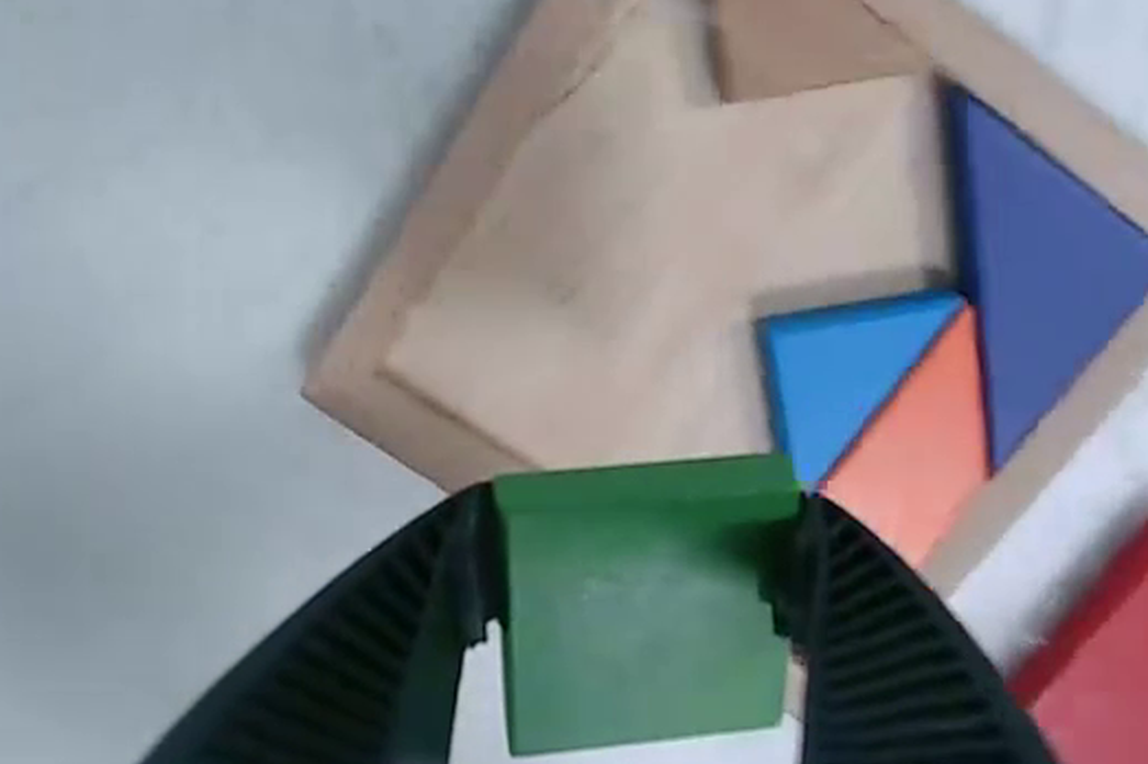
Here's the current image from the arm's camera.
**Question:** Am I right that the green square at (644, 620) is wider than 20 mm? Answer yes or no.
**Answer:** yes

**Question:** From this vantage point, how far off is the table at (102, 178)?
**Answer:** around 175 mm

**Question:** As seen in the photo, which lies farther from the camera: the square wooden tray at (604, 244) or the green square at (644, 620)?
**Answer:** the square wooden tray

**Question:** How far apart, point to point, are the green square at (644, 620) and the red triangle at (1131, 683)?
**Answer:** around 118 mm

